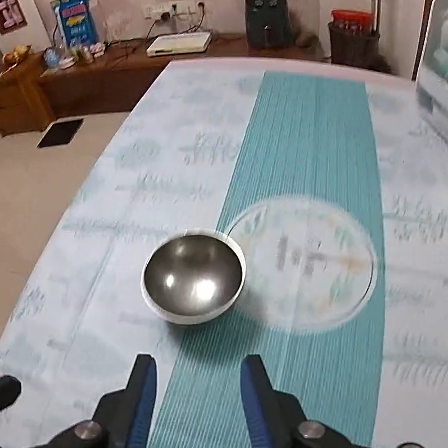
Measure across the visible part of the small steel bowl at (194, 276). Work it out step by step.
Actual size: about 11.4 cm
Edge pixels: (141, 277), (245, 277)
Size in pixels = 245 - 141 = 104 px
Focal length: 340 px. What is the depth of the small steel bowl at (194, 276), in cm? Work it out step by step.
Distance from the camera = focal length * actual size / size in pixels = 340 * 11.4 / 104 = 37.3 cm
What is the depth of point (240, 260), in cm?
36.9
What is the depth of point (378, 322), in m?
0.364
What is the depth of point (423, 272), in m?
0.383
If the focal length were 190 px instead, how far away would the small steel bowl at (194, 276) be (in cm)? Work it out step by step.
Distance from the camera = focal length * actual size / size in pixels = 190 * 11.4 / 104 = 20.8 cm
